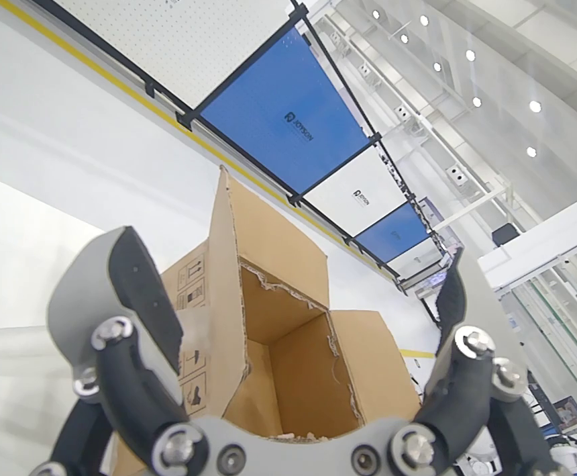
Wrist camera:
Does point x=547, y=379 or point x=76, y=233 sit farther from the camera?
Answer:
Point x=547, y=379.
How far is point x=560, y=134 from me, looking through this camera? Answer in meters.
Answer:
5.31 meters.
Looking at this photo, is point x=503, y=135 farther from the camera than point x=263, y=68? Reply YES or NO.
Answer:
YES.
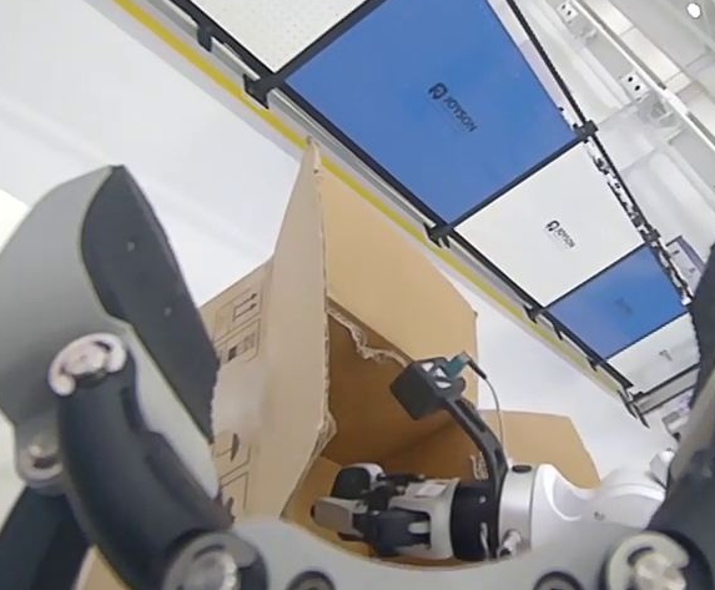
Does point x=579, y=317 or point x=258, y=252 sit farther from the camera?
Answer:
Point x=579, y=317.
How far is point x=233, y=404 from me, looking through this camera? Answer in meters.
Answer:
0.41 meters.
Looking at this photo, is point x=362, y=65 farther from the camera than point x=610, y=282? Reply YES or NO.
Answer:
NO.
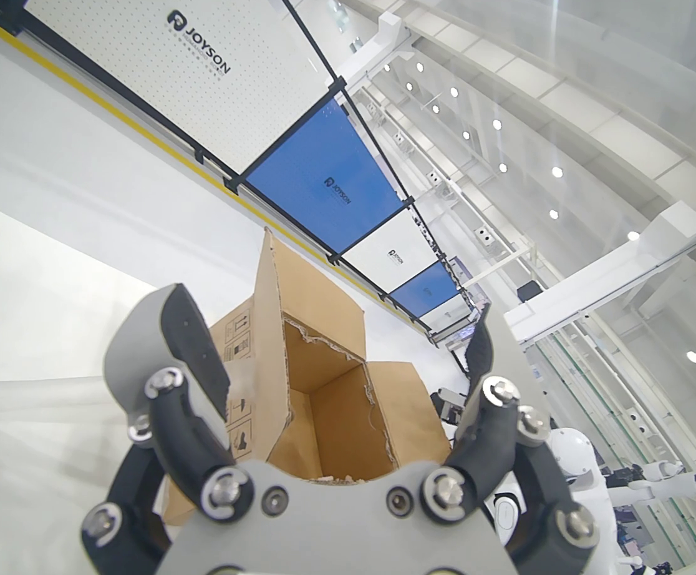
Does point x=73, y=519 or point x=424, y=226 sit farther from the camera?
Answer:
Point x=424, y=226.
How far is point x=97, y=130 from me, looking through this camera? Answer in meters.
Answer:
1.42 meters.
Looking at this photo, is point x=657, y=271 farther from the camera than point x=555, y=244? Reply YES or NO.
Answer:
NO.
